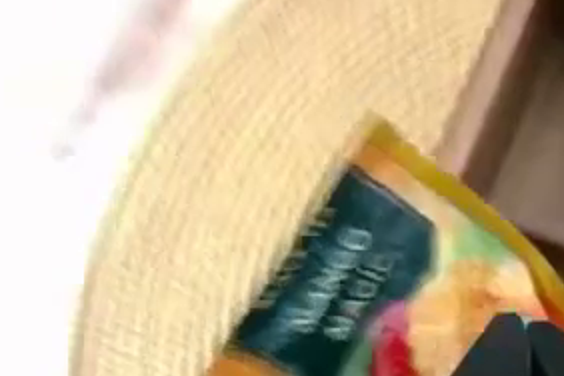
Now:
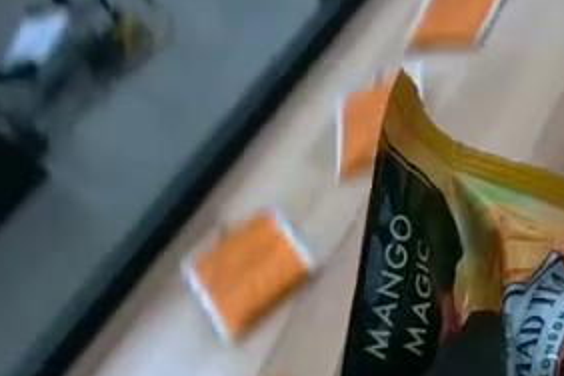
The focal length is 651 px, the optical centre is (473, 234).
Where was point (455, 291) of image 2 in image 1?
moved
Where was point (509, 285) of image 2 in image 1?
moved
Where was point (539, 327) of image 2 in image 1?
moved
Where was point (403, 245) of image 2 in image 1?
moved
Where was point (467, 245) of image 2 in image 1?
moved
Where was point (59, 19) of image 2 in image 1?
out of view
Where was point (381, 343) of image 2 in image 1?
on the gripper
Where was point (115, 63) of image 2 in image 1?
out of view
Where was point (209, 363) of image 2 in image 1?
out of view
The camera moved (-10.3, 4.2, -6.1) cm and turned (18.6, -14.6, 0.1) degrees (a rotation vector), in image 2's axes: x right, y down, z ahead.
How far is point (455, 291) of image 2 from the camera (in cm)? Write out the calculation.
In image 1: it moved, so can't triangulate
Depth by eye ~ 10.4 cm
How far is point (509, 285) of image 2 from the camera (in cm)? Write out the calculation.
In image 1: it moved, so can't triangulate
Depth by eye ~ 10.0 cm
